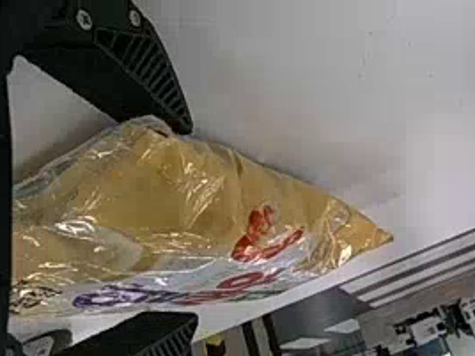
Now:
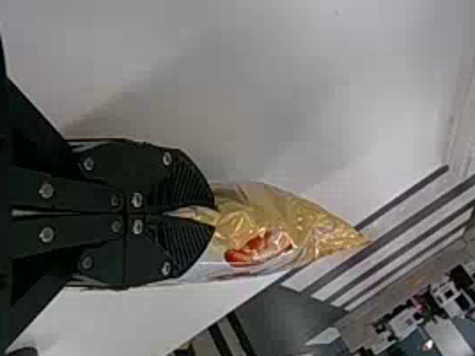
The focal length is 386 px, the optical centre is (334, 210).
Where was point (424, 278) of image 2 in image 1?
[456, 291]
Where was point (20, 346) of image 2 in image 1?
[55, 328]
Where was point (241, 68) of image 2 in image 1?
[325, 114]
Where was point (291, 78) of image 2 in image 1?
[376, 127]
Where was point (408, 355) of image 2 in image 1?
out of view
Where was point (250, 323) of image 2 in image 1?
hidden
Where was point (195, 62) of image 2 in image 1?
[276, 107]
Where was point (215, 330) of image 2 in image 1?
hidden
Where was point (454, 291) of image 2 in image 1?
out of view
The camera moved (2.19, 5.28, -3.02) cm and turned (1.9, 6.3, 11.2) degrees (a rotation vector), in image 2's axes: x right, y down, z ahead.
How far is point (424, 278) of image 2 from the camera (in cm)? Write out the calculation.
In image 1: (456, 291)
Lens distortion: small
Corrected for the turn = (456, 291) rotated by (-1.9, -6.3, -11.2) degrees = (426, 281)
Disparity in y = 281 − 278 = 3 px, too small to triangulate
Estimated depth ≈ 727.8 cm
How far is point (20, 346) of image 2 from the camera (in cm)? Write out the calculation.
In image 1: (55, 328)
Lens distortion: small
Corrected for the turn = (55, 328) rotated by (-1.9, -6.3, -11.2) degrees = (14, 415)
Disparity in y = 415 − 346 = 69 px
Pixels from centre = 415 − 210 = 205 px
Depth = (focal length × move down − pixels from centre × move ahead) / disparity = (386 × 5.28 − 205 × (-3.02)) / 69 = (2038.08 − (-619.1)) / 69 = 2657.18 / 69 = 38.5 cm
